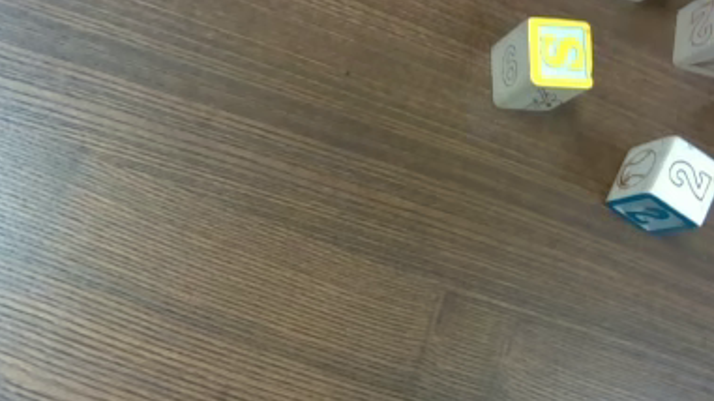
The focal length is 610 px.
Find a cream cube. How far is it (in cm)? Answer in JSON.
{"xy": [668, 180], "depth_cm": 26.0}
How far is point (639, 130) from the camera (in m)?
0.295
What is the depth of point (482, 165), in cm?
27.7
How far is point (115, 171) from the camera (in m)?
0.246
